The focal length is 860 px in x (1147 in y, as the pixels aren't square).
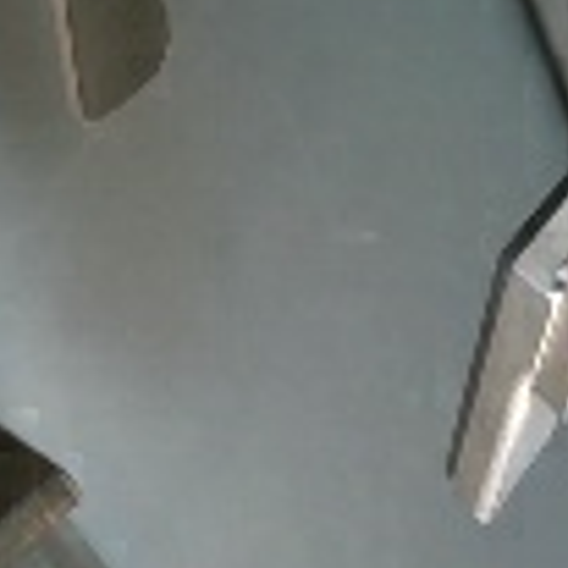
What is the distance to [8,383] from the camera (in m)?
0.23

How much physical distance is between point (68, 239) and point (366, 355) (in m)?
0.10

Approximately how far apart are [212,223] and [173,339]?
0.094 feet

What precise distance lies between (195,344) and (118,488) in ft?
0.13

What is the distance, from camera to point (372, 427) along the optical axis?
28.7 centimetres

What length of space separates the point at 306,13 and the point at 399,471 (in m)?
0.12

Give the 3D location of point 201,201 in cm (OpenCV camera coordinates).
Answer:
(-2.5, -1.8, 25.8)

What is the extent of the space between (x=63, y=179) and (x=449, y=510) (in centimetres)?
15.9

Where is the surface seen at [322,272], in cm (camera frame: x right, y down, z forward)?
(1.2, -0.2, 27.8)

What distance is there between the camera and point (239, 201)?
264 mm

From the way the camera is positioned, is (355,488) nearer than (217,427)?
No

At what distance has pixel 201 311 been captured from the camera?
0.844 ft

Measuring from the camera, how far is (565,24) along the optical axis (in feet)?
1.03

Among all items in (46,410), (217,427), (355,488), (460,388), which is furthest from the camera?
(460,388)

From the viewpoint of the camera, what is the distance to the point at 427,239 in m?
0.30

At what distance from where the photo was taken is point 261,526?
26.7cm

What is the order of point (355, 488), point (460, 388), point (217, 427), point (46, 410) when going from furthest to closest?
1. point (460, 388)
2. point (355, 488)
3. point (217, 427)
4. point (46, 410)

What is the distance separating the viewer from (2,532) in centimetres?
16.4

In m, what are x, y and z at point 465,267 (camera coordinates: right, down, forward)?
(0.063, -0.004, 0.306)

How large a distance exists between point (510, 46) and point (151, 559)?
0.18 meters

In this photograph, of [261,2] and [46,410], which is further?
[261,2]

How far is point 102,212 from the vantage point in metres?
0.24

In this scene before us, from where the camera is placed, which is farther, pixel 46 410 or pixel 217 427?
pixel 217 427
